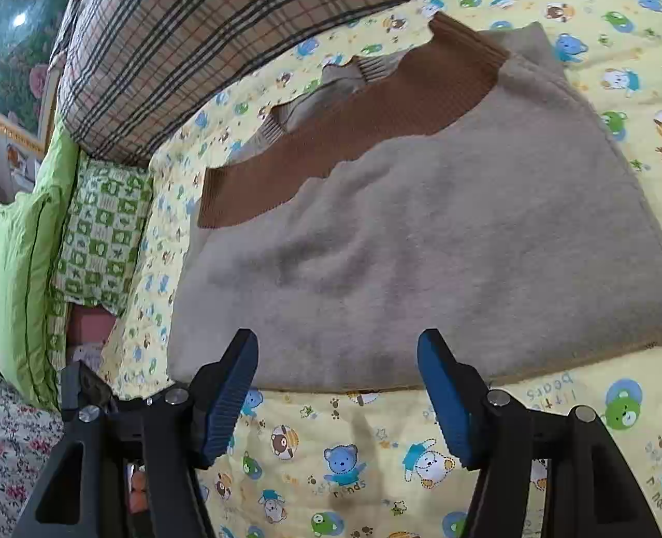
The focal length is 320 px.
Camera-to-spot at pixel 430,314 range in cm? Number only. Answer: 20.1
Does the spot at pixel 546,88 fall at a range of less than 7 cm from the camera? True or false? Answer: false
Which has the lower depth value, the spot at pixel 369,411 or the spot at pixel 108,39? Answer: spot at pixel 369,411
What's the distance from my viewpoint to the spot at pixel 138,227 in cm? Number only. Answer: 63.0
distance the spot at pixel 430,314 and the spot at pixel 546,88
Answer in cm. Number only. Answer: 18.6
